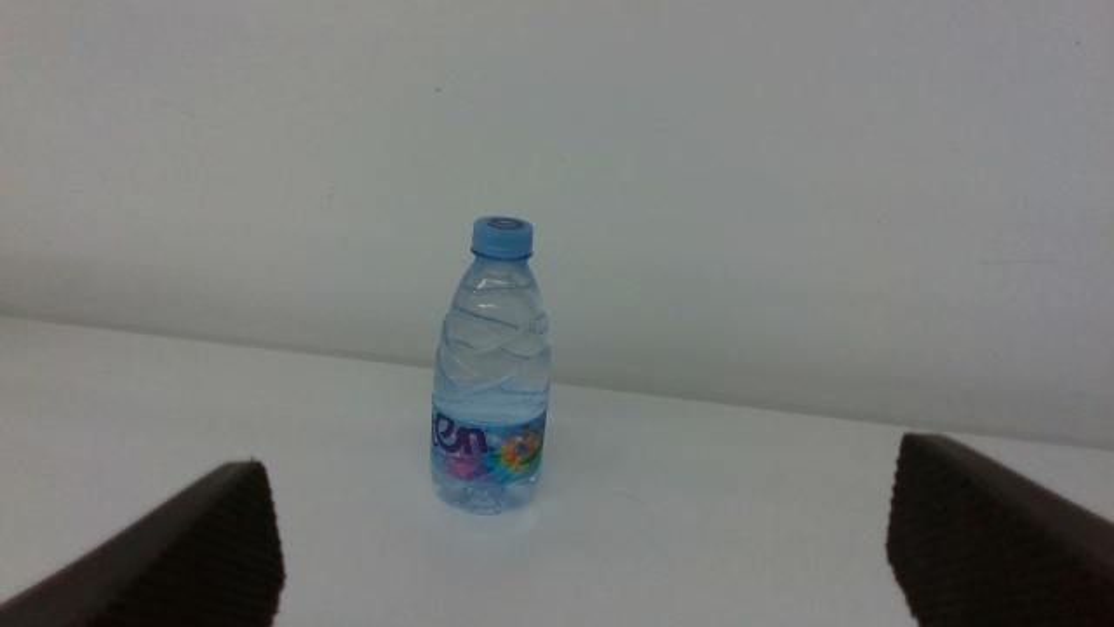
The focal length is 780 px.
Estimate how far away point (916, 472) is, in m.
0.113
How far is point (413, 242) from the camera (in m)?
0.635
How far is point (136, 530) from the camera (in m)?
0.098
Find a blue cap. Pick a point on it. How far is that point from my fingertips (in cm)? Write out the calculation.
Where the fingertips would meet: at (592, 529), depth ≈ 11.9 cm
Blue cap: at (500, 234), depth ≈ 39.5 cm
Forward = object depth - fingertip depth = 39.5 - 11.9 = 27.6 cm
Right of the fingertips ≈ -2.9 cm
Down from the fingertips ≈ -7.4 cm
Distance = sqrt(forward^2 + right^2 + down^2) = sqrt(27.6^2 + (-2.9)^2 + (-7.4)^2) = 28.7 cm
